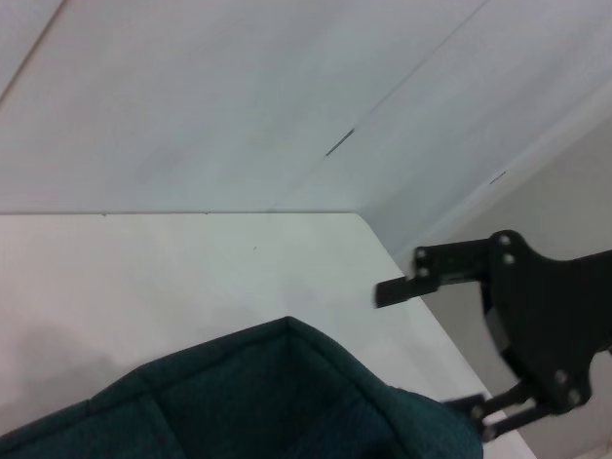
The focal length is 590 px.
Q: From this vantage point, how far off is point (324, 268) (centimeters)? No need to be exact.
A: 73 cm
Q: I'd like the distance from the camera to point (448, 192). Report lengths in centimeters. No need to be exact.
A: 112 cm
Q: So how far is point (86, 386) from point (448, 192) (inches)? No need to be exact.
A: 34 in
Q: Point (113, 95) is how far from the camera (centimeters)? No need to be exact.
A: 38 cm
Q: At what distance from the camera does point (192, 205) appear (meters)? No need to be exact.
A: 0.58 m
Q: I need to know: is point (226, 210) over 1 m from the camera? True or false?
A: false
